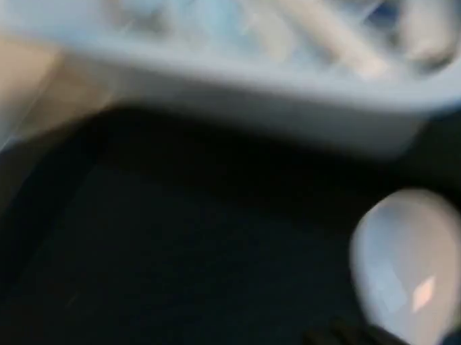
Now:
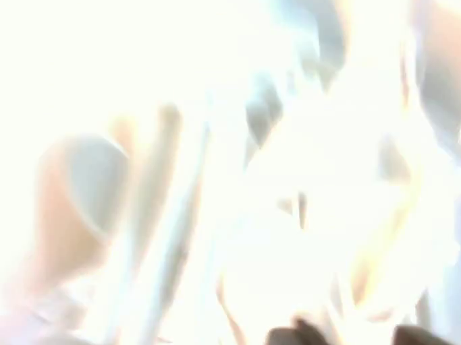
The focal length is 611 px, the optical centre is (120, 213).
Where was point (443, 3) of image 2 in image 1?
out of view
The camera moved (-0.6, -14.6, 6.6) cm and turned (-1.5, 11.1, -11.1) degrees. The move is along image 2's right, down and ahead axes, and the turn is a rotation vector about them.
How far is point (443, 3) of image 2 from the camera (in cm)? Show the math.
Match in image 1: out of view, so can't triangulate
Estimated depth ~ 31.0 cm
